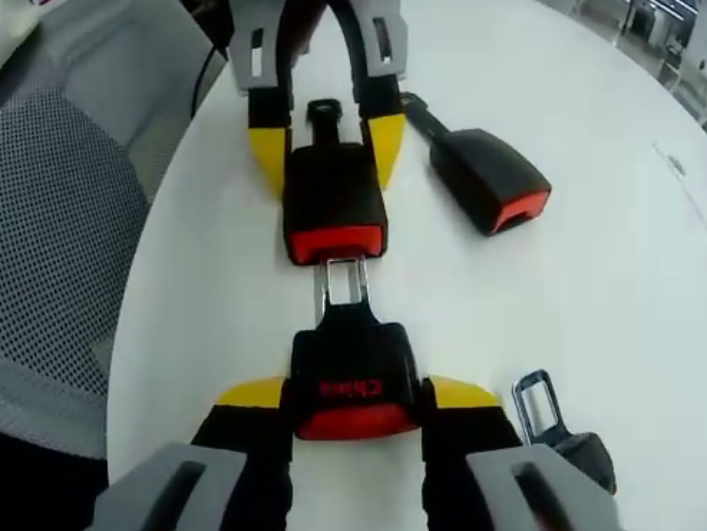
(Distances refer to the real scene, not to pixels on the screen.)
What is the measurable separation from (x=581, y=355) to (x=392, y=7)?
0.215 m

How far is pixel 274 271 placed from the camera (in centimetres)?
15.9

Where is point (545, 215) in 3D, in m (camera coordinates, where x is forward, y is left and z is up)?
(0.180, -0.134, 0.033)

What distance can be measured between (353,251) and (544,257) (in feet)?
0.394

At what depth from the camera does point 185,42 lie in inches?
9.53

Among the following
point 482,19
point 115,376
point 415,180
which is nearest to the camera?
point 115,376

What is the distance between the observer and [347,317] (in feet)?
0.441

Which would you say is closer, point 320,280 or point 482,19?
point 320,280

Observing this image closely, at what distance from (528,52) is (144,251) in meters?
0.530

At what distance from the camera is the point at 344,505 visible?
3.98 inches

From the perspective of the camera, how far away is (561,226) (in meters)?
0.176

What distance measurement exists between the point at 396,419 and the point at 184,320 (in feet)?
0.384

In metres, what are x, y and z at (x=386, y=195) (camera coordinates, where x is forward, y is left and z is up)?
(0.185, -0.021, 0.043)

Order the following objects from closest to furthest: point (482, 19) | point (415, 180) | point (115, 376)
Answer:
point (115, 376) < point (415, 180) < point (482, 19)

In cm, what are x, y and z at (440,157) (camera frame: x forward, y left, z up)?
(17.9, -5.6, 6.8)

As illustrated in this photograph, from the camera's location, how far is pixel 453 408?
85mm

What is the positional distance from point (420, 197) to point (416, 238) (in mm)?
33

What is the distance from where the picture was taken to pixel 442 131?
20.2cm

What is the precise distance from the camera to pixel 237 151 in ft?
0.690

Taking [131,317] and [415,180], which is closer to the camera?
[131,317]

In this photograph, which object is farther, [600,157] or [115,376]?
[600,157]

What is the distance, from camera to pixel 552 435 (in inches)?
4.14
